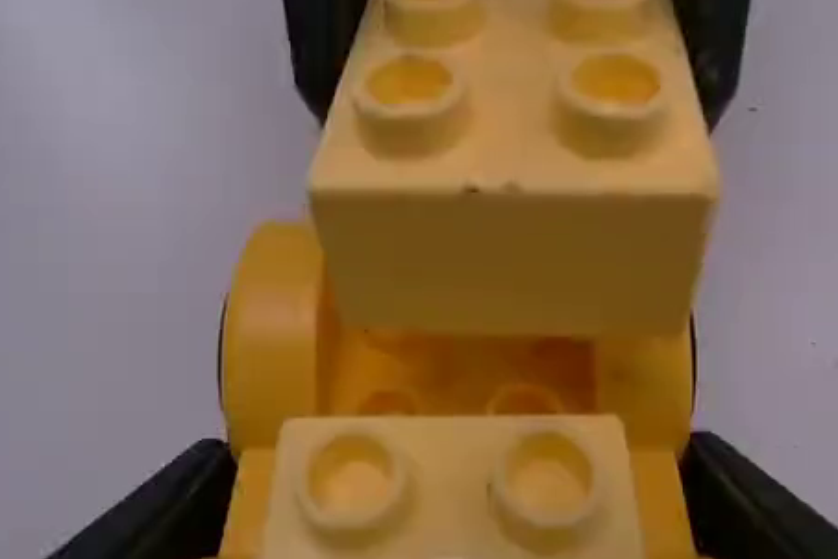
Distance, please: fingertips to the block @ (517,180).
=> The fingertips are 5.2 centimeters from the block @ (517,180).
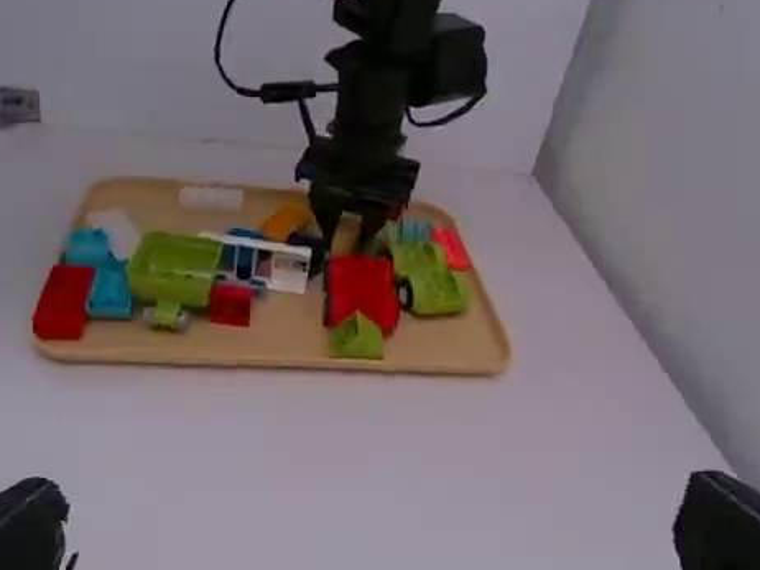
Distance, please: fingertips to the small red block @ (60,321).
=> The fingertips are 43.6 centimeters from the small red block @ (60,321).
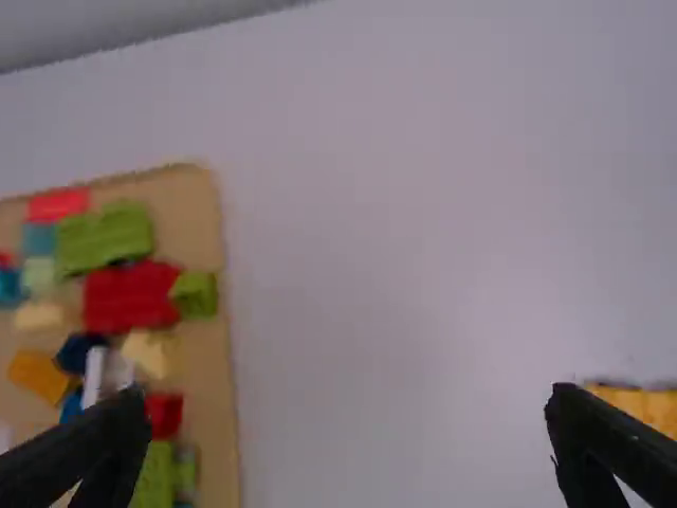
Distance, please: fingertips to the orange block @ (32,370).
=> The fingertips are 41.5 centimeters from the orange block @ (32,370).
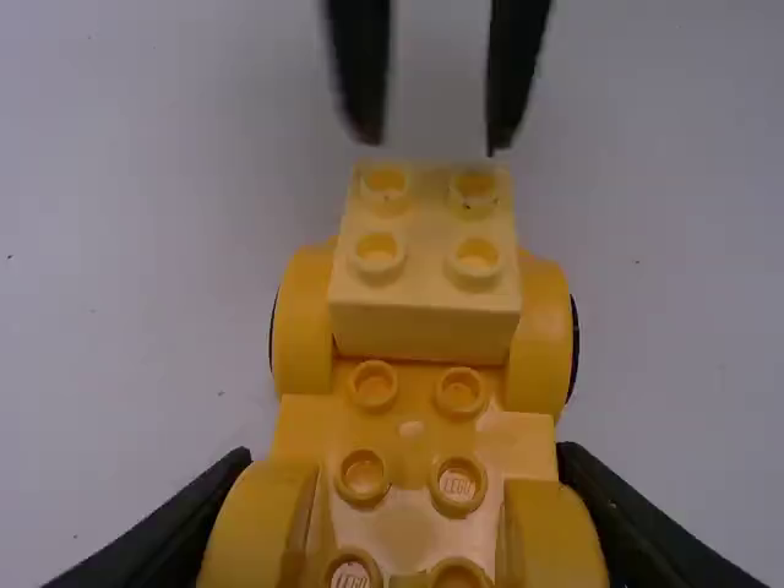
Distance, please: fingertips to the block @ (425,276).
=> The fingertips are 4.1 centimeters from the block @ (425,276).
